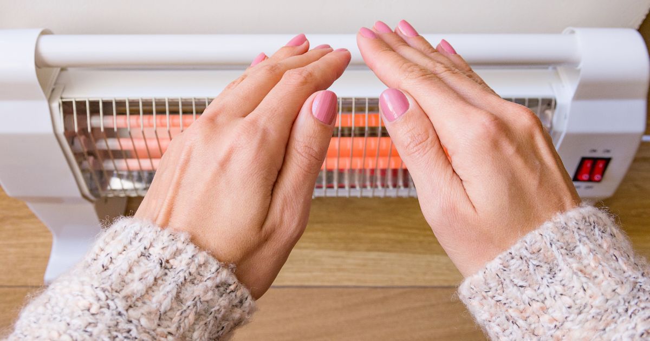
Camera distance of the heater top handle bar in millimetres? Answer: 445
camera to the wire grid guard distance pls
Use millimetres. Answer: 465
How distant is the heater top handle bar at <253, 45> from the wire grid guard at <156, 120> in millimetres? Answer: 94
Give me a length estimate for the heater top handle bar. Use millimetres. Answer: 385
